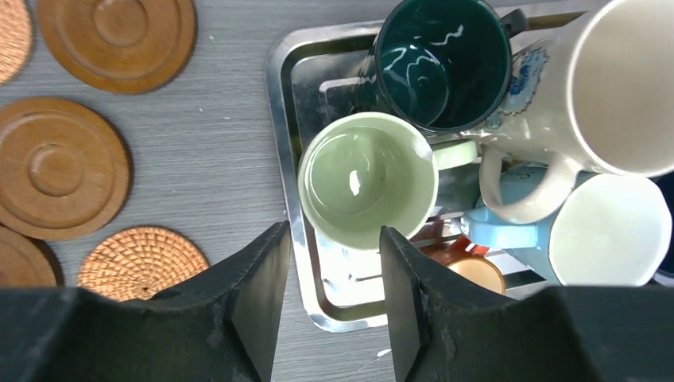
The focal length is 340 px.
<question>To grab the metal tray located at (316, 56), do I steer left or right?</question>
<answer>From what I can see, left.</answer>
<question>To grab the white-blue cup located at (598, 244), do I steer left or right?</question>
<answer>From what I can see, right.</answer>
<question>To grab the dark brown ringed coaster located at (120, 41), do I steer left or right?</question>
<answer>From what I can see, left.</answer>
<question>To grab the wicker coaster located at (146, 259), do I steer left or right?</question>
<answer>From what I can see, left.</answer>
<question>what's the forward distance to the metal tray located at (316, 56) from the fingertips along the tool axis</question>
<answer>The metal tray located at (316, 56): 185 mm.</answer>
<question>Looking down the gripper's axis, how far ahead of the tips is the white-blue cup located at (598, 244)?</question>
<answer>About 27 mm, forward only.</answer>
